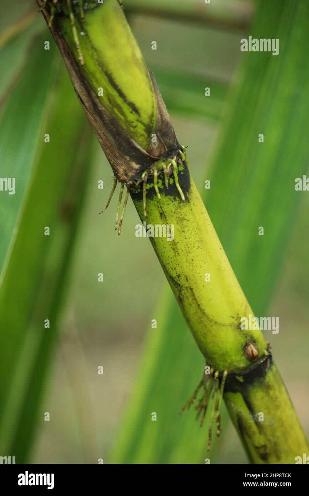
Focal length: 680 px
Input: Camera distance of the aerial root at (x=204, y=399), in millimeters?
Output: 336 mm
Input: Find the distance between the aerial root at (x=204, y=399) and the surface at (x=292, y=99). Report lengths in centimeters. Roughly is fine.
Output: 23 cm
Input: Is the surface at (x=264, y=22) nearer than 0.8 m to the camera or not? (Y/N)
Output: Y
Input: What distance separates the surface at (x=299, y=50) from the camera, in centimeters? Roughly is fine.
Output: 46 cm
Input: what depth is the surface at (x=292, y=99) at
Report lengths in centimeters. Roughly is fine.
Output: 46 cm
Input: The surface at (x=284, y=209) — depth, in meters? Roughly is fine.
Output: 0.47 m
